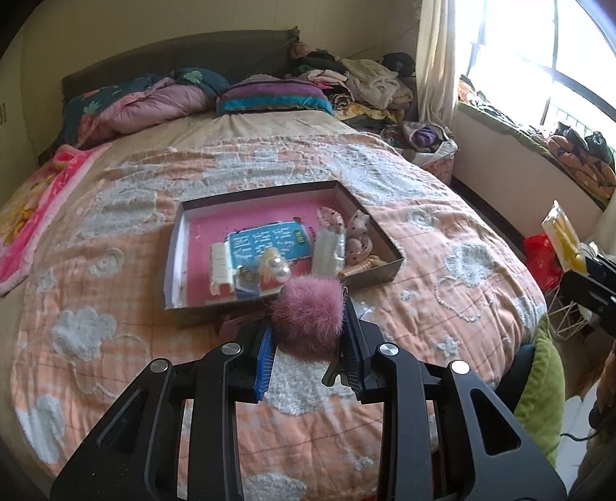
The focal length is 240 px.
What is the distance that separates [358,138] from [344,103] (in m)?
0.940

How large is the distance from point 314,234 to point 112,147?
1097 millimetres

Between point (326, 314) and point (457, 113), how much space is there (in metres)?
2.016

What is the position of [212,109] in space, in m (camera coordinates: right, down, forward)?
(-0.525, -0.773, 1.086)

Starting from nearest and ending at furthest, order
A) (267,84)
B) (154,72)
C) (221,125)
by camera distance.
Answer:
(221,125) → (267,84) → (154,72)

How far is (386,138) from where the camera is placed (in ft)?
4.892

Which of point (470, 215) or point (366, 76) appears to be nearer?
point (470, 215)

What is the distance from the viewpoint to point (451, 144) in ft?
4.236

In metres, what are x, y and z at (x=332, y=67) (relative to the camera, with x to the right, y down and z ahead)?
(0.184, -1.396, 1.439)

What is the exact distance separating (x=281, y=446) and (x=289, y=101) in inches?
51.54

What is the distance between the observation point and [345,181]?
1.744 ft

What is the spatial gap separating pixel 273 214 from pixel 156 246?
0.210m

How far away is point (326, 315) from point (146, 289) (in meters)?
0.295

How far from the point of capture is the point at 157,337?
9.10 inches

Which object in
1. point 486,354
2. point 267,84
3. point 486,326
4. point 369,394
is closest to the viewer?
point 369,394

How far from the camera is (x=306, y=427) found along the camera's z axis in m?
0.191

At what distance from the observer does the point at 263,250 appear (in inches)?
13.60

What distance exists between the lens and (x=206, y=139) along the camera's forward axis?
2.395 ft

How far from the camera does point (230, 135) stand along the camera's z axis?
76.6 centimetres

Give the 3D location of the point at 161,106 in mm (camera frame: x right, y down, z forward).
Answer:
(-760, -736, 904)

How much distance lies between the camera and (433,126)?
4.613 ft

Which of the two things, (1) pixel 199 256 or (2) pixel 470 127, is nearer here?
(1) pixel 199 256
